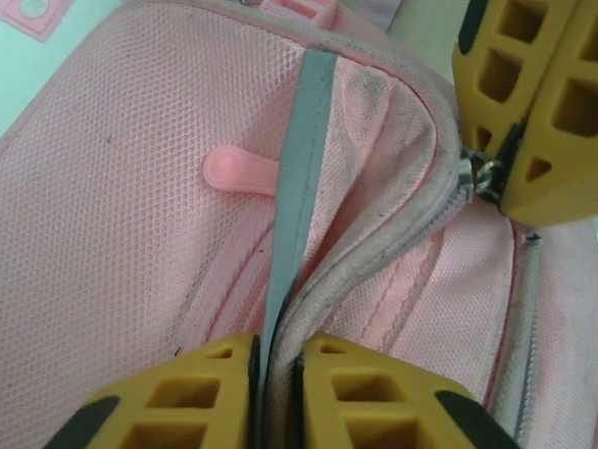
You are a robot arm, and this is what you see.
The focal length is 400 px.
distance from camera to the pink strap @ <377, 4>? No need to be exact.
Approx. 260 mm
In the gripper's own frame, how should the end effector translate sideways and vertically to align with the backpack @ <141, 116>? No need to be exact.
40 mm to the left, then 44 mm up
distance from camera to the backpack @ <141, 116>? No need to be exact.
Approx. 116 mm
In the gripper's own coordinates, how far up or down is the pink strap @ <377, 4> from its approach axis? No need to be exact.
74 mm up
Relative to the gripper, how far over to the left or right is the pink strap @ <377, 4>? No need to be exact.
65 mm to the right
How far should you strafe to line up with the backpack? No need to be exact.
40 mm to the left
